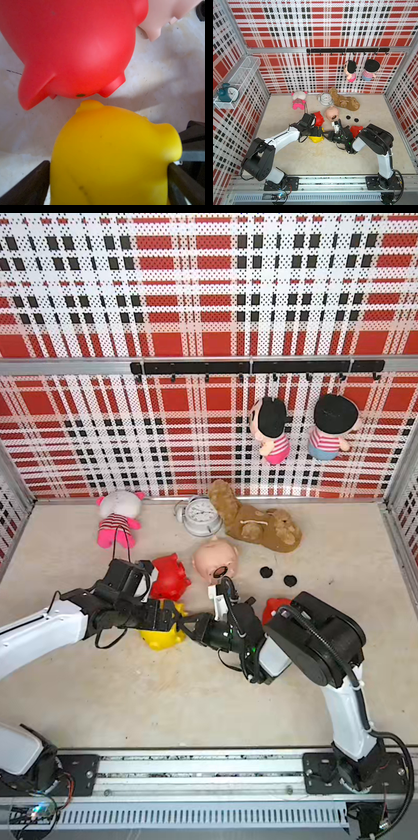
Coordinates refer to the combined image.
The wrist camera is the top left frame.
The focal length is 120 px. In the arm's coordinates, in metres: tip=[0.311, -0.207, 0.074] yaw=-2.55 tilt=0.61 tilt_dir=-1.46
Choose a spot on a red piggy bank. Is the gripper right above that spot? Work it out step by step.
Red piggy bank: at (73, 47)
Where the gripper would land: (106, 166)
Offset right in the image ~ -0.027 m
Offset up in the image ~ 0.077 m
Image right, in the arm's axes = (cos(yaw), sin(yaw)) = (cos(-2.55), sin(-2.55)) = (-0.830, -0.558)
Image up, in the arm's axes = (-sin(yaw), cos(yaw)) = (0.558, -0.830)
Move = offset right * image right + offset up * image up = -0.027 * (-0.830, -0.558) + 0.077 * (0.558, -0.830) = (0.065, -0.049) m
New position = tip + move = (0.311, -0.207) + (0.065, -0.049) = (0.376, -0.256) m
Length of the move = sqrt(0.065**2 + (-0.049)**2) = 0.081 m
Lined up (within 0.02 m)? 0.081 >= 0.02, so no
